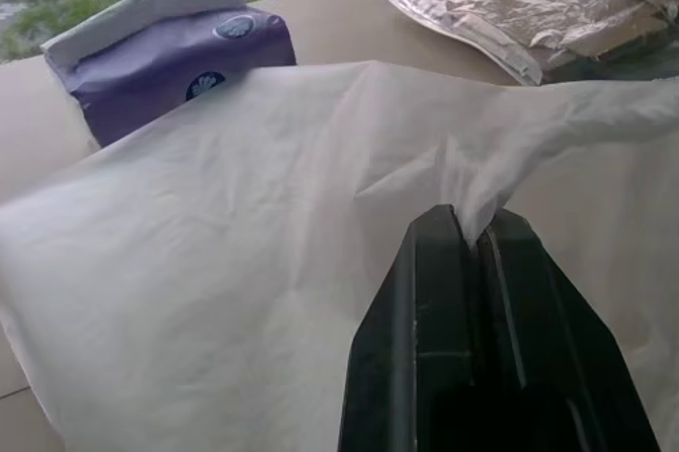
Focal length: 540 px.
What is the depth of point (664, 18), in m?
0.321
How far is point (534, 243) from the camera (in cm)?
7.5
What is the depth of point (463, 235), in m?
0.079
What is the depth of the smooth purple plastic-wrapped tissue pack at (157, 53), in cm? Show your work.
Physical size ~ 11.7 cm
Endpoints: (68, 92), (260, 9)
Size in the image = sqrt((260 - 68)**2 + (92 - 9)**2) = 209 px
Depth = focal length * physical size / size in the image = 540 * 11.7 / 209 = 30.2 cm
